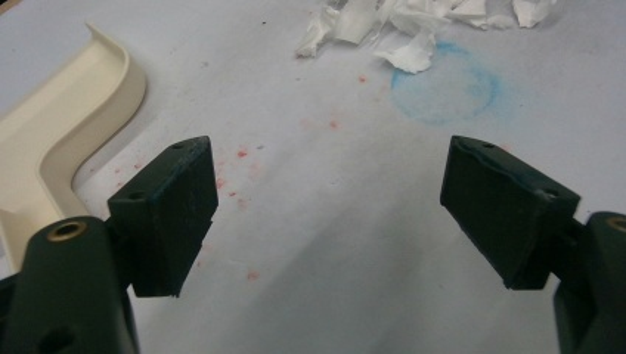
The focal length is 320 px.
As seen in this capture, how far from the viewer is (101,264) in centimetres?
6.0

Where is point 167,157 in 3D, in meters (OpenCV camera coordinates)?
(-0.041, -0.006, 0.091)

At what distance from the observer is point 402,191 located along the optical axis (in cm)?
12.6

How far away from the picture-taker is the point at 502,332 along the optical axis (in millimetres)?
97

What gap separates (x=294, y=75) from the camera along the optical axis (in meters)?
0.170

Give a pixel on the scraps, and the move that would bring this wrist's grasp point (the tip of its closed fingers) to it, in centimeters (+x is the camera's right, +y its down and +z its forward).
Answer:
(412, 28), offset (4.5, -7.0, 5.3)

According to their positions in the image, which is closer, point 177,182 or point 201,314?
point 177,182

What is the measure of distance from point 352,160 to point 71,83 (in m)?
0.203

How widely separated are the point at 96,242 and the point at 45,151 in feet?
0.427

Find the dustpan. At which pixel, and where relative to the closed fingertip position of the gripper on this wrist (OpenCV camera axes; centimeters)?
[59, 148], offset (-13.3, -1.0, 5.3)

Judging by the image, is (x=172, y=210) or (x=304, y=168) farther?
(x=304, y=168)

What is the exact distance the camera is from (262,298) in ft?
0.390

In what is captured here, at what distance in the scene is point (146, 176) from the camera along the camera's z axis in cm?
8.0

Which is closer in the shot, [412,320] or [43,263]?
[43,263]

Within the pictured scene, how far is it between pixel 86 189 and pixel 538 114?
0.215 metres

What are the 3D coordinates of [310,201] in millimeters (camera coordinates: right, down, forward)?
(-1, 10, 133)

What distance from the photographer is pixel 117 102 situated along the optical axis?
0.172 meters

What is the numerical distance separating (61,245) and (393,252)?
9.6cm

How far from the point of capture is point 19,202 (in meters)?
0.172
